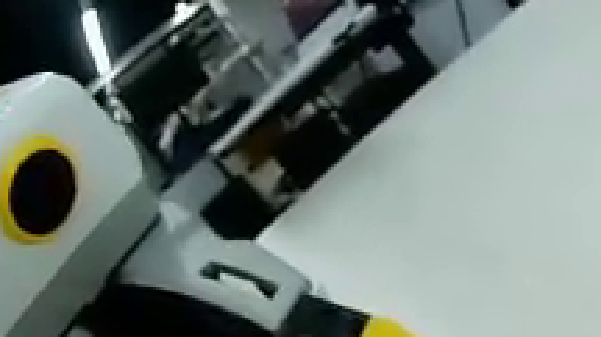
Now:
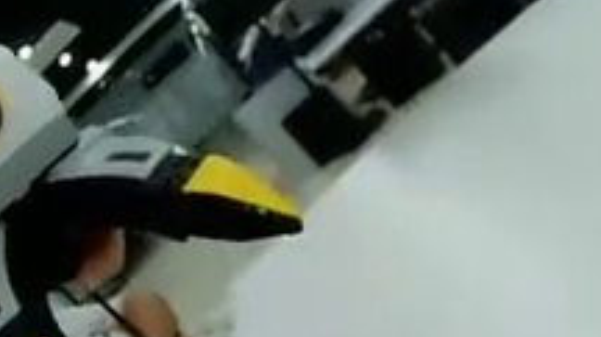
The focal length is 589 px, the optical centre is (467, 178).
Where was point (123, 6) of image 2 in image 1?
hidden
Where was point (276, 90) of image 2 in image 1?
[196, 179]
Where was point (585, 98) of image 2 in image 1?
[449, 166]
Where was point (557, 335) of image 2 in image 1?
out of view
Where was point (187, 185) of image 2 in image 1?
moved
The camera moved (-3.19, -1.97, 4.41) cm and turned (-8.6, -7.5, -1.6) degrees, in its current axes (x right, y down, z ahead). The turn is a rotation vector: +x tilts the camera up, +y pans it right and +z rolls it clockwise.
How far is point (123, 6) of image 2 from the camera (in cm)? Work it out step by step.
In image 1: hidden, so can't triangulate
Estimated depth: about 385.1 cm
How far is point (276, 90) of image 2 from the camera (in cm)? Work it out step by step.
In image 1: (196, 179)
Lens distortion: too large to triangulate
Estimated depth: about 340.7 cm
